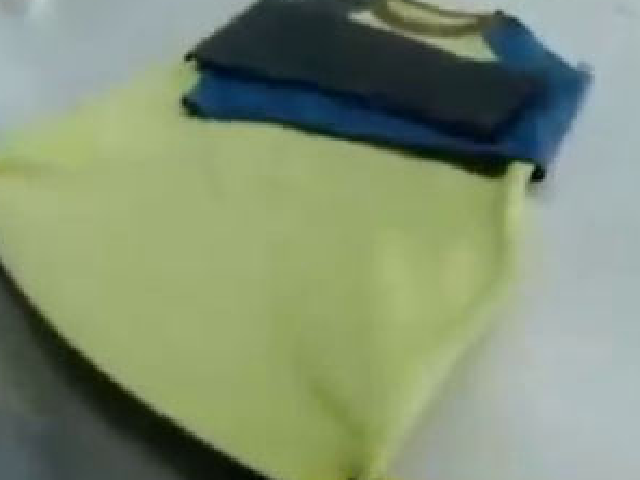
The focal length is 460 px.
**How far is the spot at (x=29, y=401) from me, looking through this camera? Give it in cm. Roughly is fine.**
23 centimetres.

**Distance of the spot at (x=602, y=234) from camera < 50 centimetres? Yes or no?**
Yes.

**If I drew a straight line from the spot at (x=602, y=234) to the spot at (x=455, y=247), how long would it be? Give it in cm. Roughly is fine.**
10 centimetres.

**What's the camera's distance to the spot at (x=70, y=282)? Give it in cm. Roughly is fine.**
24 centimetres.

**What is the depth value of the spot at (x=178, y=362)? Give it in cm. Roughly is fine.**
20 centimetres.

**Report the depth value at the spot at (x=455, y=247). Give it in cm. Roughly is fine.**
23 centimetres.

